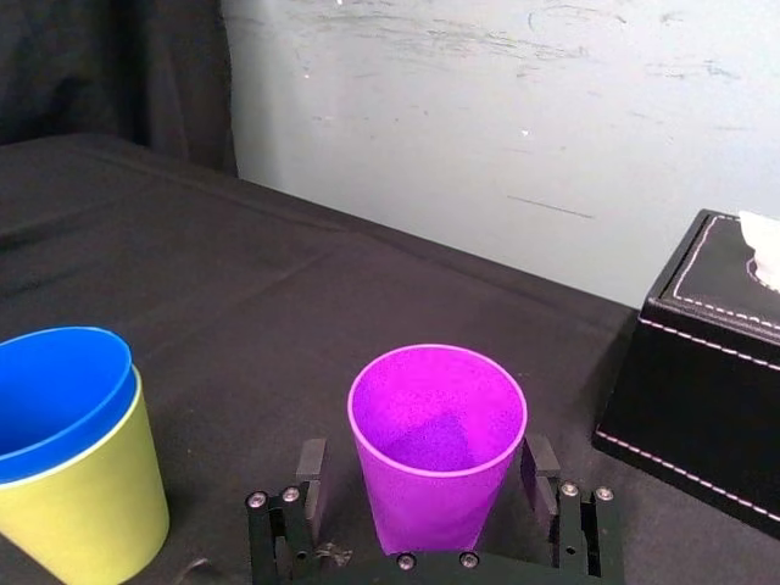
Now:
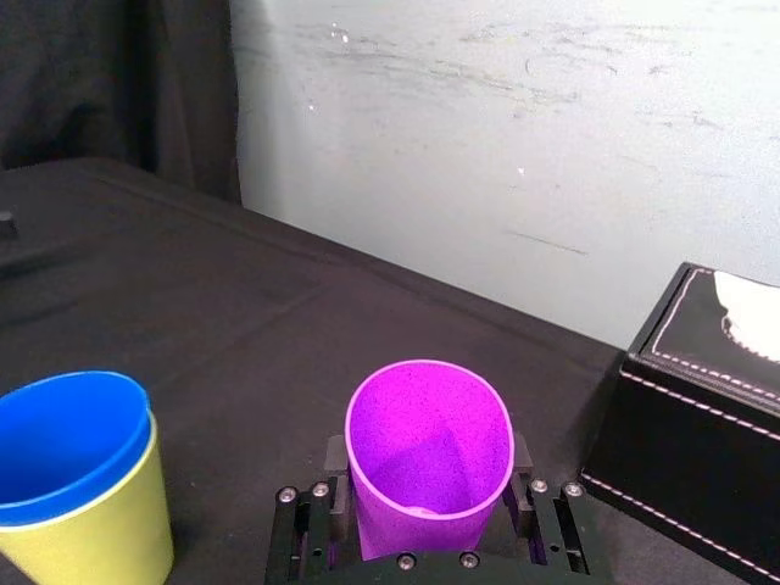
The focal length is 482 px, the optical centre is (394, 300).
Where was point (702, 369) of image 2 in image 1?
[729, 312]
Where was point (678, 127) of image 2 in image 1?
[690, 78]
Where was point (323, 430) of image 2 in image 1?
[324, 394]
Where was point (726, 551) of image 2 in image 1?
[752, 506]
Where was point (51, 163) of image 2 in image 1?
[41, 140]
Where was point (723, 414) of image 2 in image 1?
[752, 359]
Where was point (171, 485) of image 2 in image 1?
[166, 452]
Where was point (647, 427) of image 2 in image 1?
[668, 377]
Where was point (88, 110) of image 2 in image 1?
[76, 82]
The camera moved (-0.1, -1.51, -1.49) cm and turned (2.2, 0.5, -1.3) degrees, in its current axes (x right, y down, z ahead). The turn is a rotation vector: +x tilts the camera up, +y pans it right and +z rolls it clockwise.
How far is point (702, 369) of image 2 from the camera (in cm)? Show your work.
Match in image 1: (729, 312)
Lens distortion: small
With the camera's turn undone = (729, 312) rotated by (-2.2, -0.5, 1.3) degrees = (723, 338)
Disparity in y = 338 - 369 = -31 px
Pixels from centre = 338 - 300 = 38 px
Depth = (focal length × move down - pixels from centre × move ahead) / disparity = (482 × (-1.51) - 38 × (-1.49)) / (-31) = (-727.82 - (-56.62)) / (-31) = -671.2 / (-31) = 21.7 cm
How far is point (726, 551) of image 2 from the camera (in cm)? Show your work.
Match in image 1: (752, 506)
Lens distortion: small
With the camera's turn undone = (752, 506) rotated by (-2.2, -0.5, 1.3) degrees = (747, 535)
Disparity in x = 747 - 726 = 21 px
Pixels from centre = 747 - 394 = 353 px
Depth = (focal length × move right - pixels from centre × move ahead) / disparity = (482 × (-0.1) - 353 × (-1.49)) / 21 = (-48.2 - (-525.97)) / 21 = 477.77 / 21 = 22.8 cm
